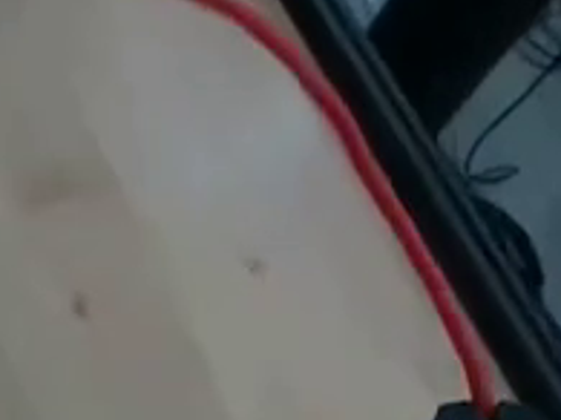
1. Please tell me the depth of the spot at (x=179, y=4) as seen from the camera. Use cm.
About 43.8 cm.
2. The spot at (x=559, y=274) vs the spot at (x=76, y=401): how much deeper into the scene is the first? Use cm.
About 142.2 cm.
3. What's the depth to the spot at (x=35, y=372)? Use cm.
About 29.9 cm.
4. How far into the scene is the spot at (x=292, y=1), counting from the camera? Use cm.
About 46.7 cm.
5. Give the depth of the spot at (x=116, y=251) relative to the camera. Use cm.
About 34.0 cm.
